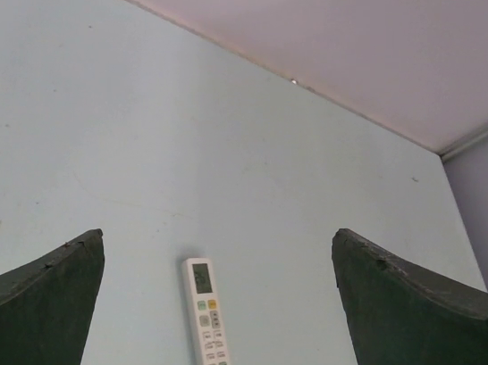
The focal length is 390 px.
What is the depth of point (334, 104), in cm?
87.1
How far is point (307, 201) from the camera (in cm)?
66.8
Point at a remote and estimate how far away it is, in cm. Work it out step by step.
Position in the image: (207, 326)
Edges: (191, 325), (222, 320)
Apparent size = √((222 - 191)² + (325 - 320)²) = 31 px
Physical size ≈ 3.8 cm
Distance from the camera = focal length × physical size / apparent size = 390 × 3.8 / 31 = 47.8 cm
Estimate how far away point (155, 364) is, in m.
0.42
